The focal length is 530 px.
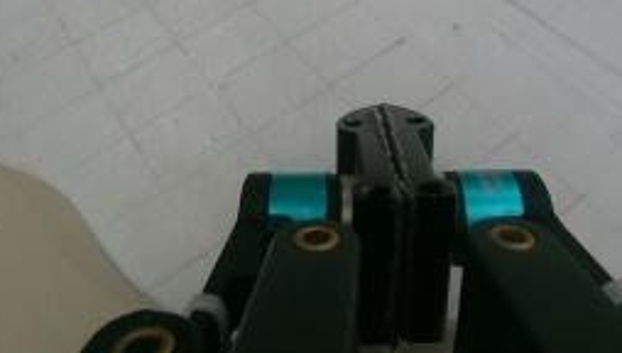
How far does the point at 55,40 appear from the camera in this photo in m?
0.152

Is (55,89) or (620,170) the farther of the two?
(55,89)

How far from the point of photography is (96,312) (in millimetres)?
96

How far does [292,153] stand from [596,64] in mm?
77

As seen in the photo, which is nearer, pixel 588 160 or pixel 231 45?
pixel 588 160

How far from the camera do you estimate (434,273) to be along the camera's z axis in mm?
76

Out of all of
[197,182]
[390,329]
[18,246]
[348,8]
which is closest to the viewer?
[390,329]

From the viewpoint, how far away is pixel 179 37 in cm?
14.6

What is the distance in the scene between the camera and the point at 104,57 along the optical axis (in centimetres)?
14.6

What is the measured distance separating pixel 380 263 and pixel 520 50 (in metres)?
0.084

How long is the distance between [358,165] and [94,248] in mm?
62

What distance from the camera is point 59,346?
0.306 feet

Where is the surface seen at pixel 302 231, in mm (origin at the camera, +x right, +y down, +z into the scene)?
(-1, 7, 69)

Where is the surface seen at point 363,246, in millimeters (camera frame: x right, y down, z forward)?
(7, 10, 75)

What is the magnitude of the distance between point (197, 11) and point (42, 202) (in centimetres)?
6.8

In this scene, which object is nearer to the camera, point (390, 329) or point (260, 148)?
point (390, 329)

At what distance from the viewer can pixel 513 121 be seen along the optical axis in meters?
0.122

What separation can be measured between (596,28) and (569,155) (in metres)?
0.041

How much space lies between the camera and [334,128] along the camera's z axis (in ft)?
0.414

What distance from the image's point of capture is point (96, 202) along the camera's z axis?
4.88 inches

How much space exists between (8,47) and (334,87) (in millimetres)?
96

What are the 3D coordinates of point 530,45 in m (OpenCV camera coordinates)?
(0.056, -0.033, 0.132)

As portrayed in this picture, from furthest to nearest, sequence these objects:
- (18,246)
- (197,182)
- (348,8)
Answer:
(348,8) → (197,182) → (18,246)
